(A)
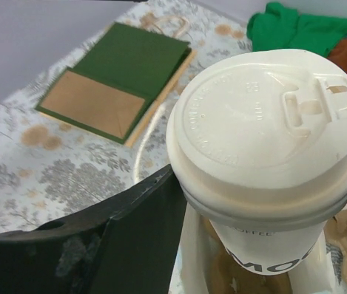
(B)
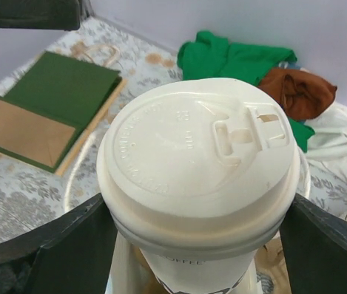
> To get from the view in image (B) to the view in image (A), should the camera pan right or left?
left
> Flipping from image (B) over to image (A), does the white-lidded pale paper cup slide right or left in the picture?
right
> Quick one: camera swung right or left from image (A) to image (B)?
right
